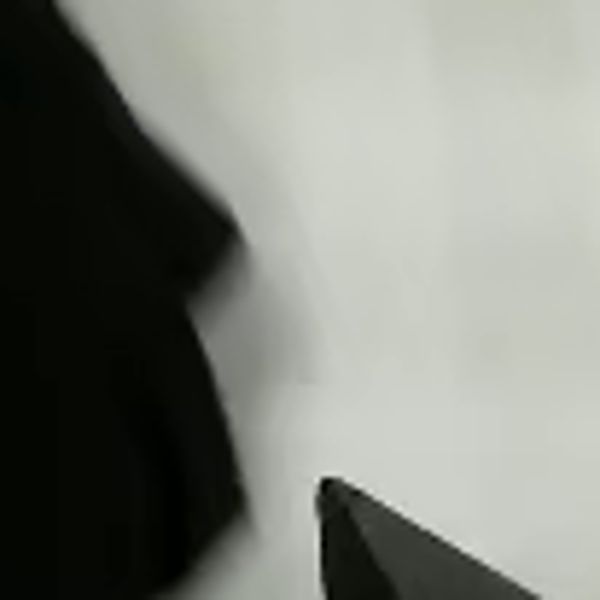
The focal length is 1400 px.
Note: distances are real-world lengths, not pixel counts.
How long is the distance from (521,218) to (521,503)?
0.073 m

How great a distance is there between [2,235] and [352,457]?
4.06 inches

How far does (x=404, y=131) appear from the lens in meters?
0.368

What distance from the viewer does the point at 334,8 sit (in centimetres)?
36.1

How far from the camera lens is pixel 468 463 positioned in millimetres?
359

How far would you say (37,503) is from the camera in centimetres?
32.2

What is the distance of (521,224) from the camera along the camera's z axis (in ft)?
1.208

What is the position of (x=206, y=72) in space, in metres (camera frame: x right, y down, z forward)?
(-0.024, -0.058, 0.357)

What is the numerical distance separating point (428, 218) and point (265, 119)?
0.161 feet

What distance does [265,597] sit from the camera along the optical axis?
1.153 ft

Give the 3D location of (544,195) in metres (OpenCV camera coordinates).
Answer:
(0.063, -0.027, 0.370)

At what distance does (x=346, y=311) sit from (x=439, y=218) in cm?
3.5

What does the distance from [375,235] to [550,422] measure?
65 millimetres

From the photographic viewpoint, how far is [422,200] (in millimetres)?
367

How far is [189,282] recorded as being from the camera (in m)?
0.333

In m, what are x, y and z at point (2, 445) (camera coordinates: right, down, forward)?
(-0.069, 0.034, 0.322)

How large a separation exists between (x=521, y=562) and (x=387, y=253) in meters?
0.084

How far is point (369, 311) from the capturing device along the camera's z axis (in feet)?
1.180
